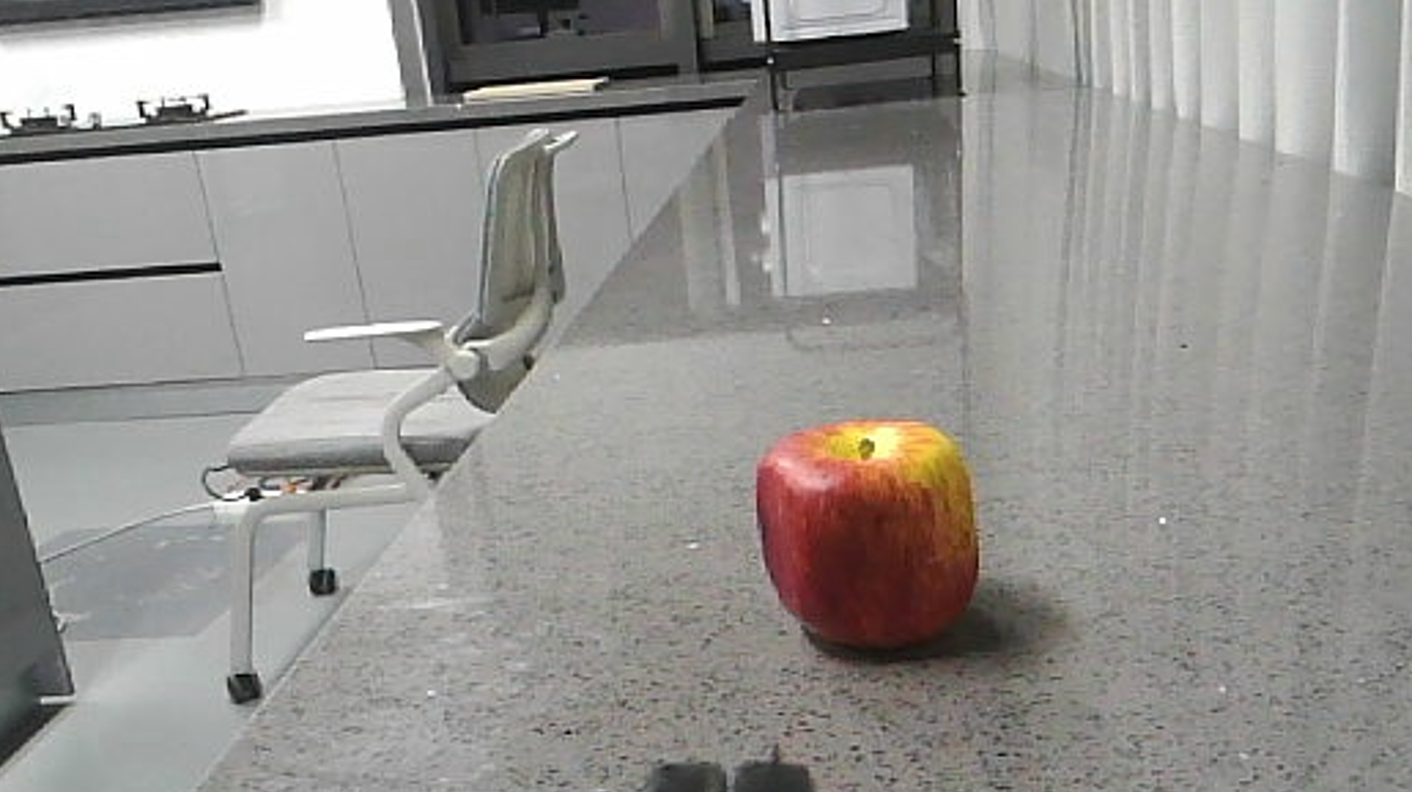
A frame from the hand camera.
> Does the apple at 870,533 fit in 20 cm of space side to side?
Options: No | Yes
Yes
